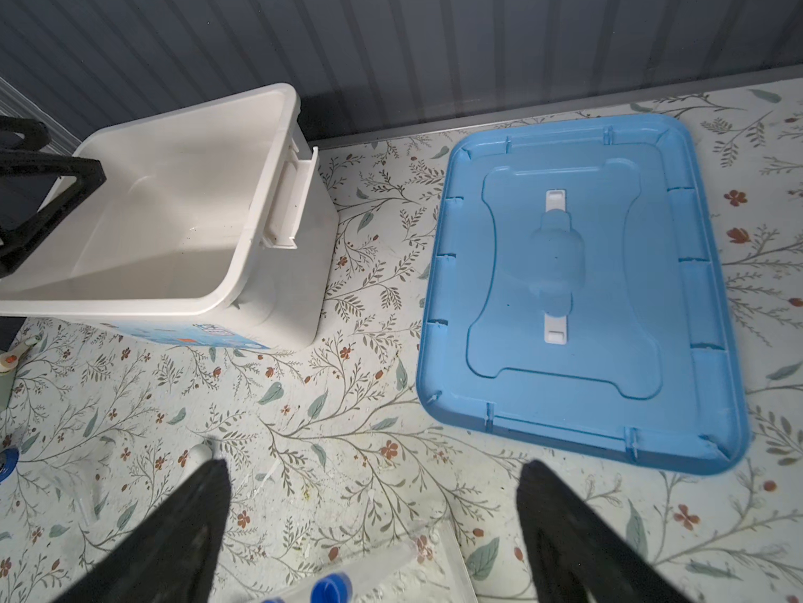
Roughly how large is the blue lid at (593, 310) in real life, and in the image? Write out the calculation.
Physical size ~ 33.7 cm
Opposite edges: (577, 451), (617, 117)
Size in pixels = sqrt((617 - 577)**2 + (451 - 117)**2) = 336 px
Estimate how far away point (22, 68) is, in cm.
59.2
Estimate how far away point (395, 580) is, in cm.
29.3
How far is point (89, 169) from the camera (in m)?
0.230
